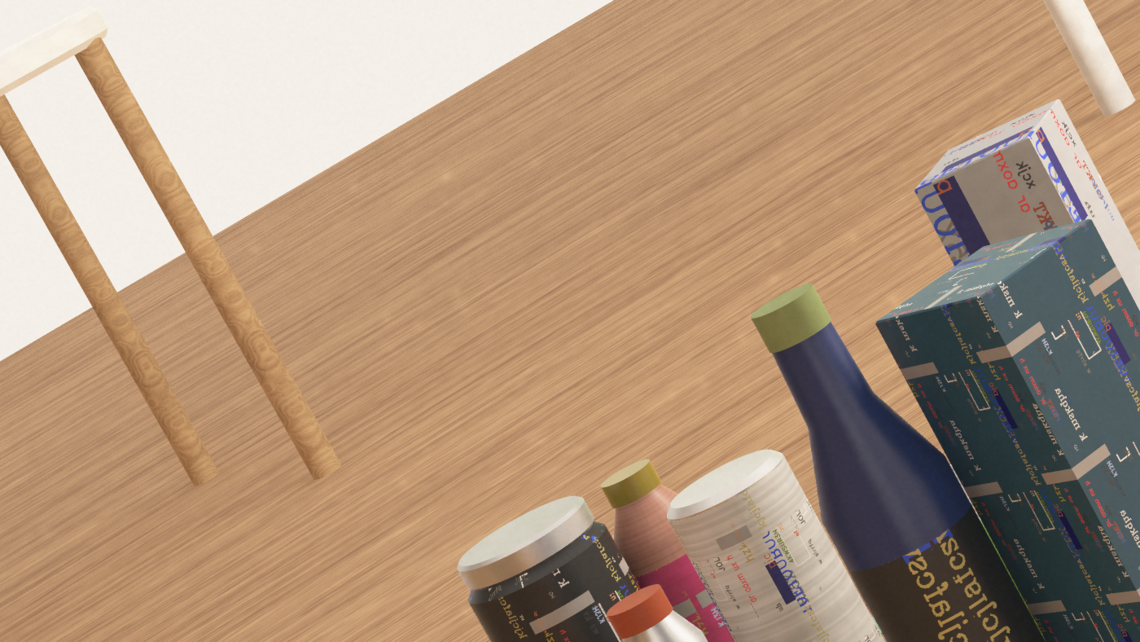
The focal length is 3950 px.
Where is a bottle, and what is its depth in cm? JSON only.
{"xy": [889, 494], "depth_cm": 166.4}
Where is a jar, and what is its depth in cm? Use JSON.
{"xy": [547, 577], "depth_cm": 204.3}
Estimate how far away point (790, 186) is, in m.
3.675
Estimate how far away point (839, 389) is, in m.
1.671
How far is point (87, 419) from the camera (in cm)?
490.5
